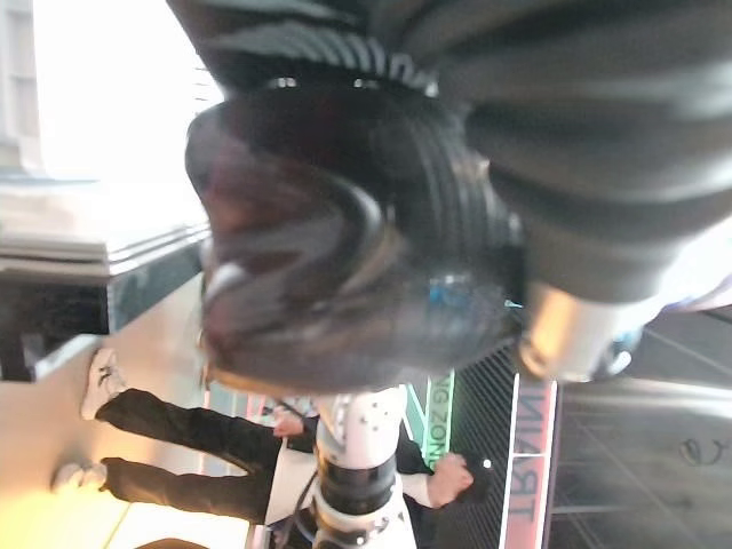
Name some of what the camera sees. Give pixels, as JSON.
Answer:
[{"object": "person", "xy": [183, 487]}]

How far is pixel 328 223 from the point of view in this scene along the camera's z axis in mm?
76

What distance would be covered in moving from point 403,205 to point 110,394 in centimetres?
190.5

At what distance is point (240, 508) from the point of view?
48.86 inches

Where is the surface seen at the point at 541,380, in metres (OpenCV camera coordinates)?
(0.046, 0.023, 0.099)

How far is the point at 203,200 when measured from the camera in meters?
0.078

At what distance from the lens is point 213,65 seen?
7.5 centimetres

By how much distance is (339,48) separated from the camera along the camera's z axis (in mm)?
71

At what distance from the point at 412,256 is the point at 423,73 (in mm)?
36

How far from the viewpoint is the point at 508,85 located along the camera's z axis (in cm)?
5.3

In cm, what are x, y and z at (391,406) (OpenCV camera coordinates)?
(1.2, 7.7, 24.8)

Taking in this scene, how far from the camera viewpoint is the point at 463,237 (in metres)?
0.081

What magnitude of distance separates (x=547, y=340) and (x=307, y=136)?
0.072 metres

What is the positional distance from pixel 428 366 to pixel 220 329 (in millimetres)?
53

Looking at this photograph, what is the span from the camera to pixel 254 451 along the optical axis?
131.8 cm
